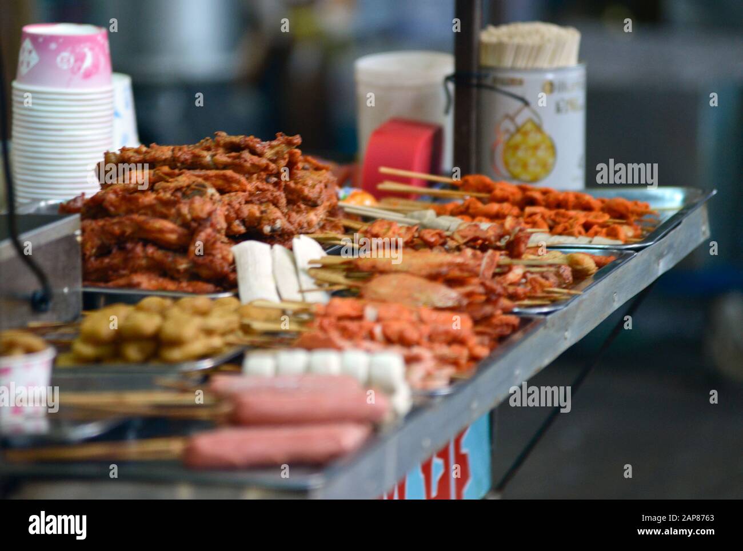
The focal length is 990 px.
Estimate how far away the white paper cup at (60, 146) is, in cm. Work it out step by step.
Edges: (11, 146), (110, 146)
Real size ≈ 31.2 cm
Size in the image = 110 − 11 = 99 px
Distance from the camera = focal length × real size / size in the image = 990 × 31.2 / 99 = 312.0 cm
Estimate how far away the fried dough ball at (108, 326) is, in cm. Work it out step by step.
Edges: (79, 338), (132, 306)
Real size ≈ 13.1 cm
Size in the image = √((132 − 79)² + (338 − 306)²) = 62 px
Distance from the camera = focal length × real size / size in the image = 990 × 13.1 / 62 = 209.2 cm
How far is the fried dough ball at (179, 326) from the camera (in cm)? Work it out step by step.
Edges: (159, 330), (200, 330)
Real size ≈ 8.4 cm
Size in the image = 200 − 159 = 41 px
Distance from the camera = focal length × real size / size in the image = 990 × 8.4 / 41 = 202.8 cm
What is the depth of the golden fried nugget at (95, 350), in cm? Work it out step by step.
Edges: (70, 349), (113, 356)
Real size ≈ 9.2 cm
Size in the image = √((113 − 70)² + (356 − 349)²) = 44 px
Distance from the camera = focal length × real size / size in the image = 990 × 9.2 / 44 = 207.0 cm
